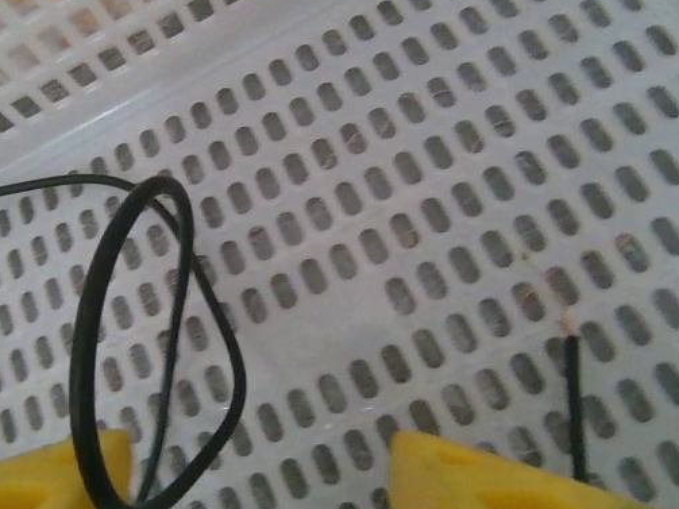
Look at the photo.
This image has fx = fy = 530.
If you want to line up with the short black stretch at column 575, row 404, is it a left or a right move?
Right
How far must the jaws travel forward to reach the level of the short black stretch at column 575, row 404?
3.1 centimetres
